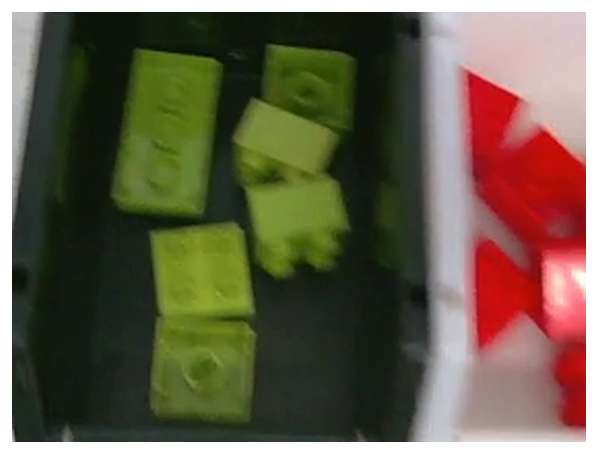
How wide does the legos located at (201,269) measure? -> I'd say 1.3 inches.
